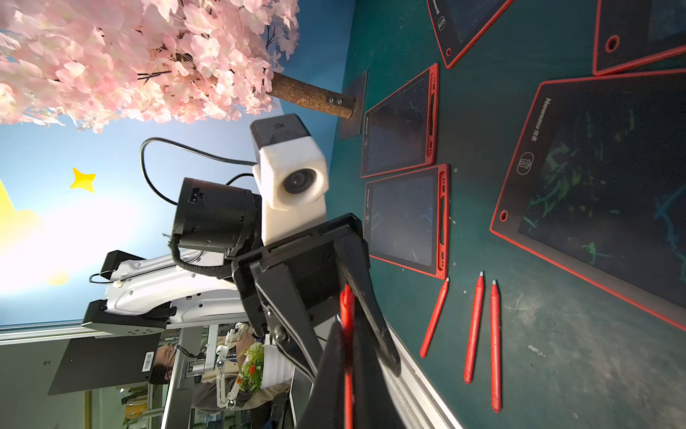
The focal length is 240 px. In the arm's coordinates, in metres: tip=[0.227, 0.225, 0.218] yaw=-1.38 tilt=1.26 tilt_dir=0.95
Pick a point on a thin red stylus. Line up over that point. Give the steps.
Thin red stylus: pixel (496, 401)
Where the gripper would land: (602, 312)
Offset right in the image ≈ -0.098 m
Offset up in the image ≈ -0.086 m
Image right, in the arm's axes = (cos(yaw), sin(yaw)) = (cos(-1.38), sin(-1.38)) = (0.190, -0.982)
Image up, in the arm's axes = (-sin(yaw), cos(yaw)) = (0.982, 0.190)
Move = offset right × image right + offset up × image up = -0.098 × (0.190, -0.982) + (-0.086) × (0.982, 0.190) = (-0.103, 0.080) m
New position = tip + move = (0.227, 0.225) + (-0.103, 0.080) = (0.124, 0.305) m
Length of the move = √((-0.103)² + 0.080²) = 0.130 m
Lined up before the move (within 0.02 m)? 0.130 ≥ 0.02, so no
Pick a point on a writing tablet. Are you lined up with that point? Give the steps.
Writing tablet: pixel (591, 207)
Where the gripper would land: (602, 312)
Offset right in the image ≈ 0.012 m (as if seen from straight overhead; perspective puts the point's pixel left of the landing spot)
Offset up in the image ≈ 0.072 m
Image right, in the arm's axes = (cos(yaw), sin(yaw)) = (cos(-1.38), sin(-1.38)) = (0.190, -0.982)
Image up, in the arm's axes = (-sin(yaw), cos(yaw)) = (0.982, 0.190)
Move = offset right × image right + offset up × image up = 0.012 × (0.190, -0.982) + 0.072 × (0.982, 0.190) = (0.073, 0.002) m
New position = tip + move = (0.227, 0.225) + (0.073, 0.002) = (0.300, 0.227) m
Length of the move = √(0.073² + 0.002²) = 0.073 m
Lined up (within 0.02 m)? 0.073 ≥ 0.02, so no
